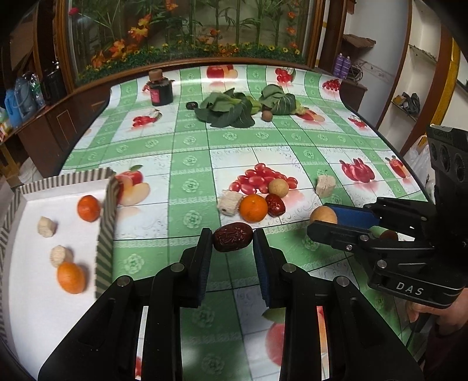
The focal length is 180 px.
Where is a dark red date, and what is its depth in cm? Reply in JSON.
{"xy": [232, 236], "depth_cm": 11.8}
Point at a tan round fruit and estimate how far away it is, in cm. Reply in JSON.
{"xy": [278, 188], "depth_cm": 20.5}
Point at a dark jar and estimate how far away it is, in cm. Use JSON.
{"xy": [160, 89], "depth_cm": 35.1}
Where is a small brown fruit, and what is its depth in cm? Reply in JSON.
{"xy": [266, 115], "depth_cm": 33.6}
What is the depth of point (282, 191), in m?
0.204
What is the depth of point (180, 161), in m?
0.254
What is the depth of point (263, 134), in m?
0.311
